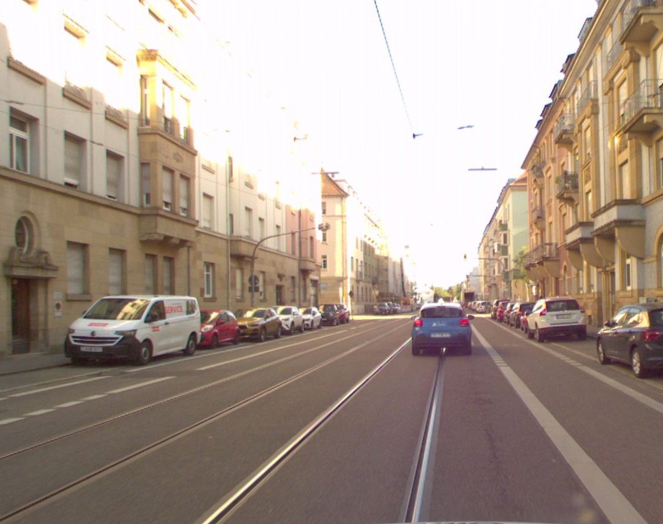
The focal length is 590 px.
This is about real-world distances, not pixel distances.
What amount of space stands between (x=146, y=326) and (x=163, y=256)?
34.9 ft

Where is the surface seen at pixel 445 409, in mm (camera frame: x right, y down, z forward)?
(1653, 2044, 8121)

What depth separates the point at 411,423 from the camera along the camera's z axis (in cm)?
727

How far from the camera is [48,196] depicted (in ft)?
68.7

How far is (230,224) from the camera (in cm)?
3572

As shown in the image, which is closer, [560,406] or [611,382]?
[560,406]

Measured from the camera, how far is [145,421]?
337 inches

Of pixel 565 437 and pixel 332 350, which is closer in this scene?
pixel 565 437

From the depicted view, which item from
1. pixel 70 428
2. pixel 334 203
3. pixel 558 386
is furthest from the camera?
pixel 334 203

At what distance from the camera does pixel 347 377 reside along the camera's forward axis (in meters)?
12.2

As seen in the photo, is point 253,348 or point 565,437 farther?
point 253,348

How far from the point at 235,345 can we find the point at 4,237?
9158 mm

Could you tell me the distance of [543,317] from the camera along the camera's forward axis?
68.3 ft

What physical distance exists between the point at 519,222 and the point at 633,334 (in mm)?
61016

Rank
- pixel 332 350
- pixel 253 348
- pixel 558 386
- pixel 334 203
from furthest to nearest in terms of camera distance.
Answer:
pixel 334 203, pixel 253 348, pixel 332 350, pixel 558 386

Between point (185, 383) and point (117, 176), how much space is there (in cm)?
1477

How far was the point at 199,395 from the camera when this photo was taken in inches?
428

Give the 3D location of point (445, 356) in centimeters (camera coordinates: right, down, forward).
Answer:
(313, 253, 1557)

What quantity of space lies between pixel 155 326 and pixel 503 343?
11.4 meters

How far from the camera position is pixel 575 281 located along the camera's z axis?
111 ft

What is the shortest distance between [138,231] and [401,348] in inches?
489

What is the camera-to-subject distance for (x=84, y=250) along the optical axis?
22753mm

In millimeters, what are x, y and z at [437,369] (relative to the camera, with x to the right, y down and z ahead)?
(2479, 2390, 13128)
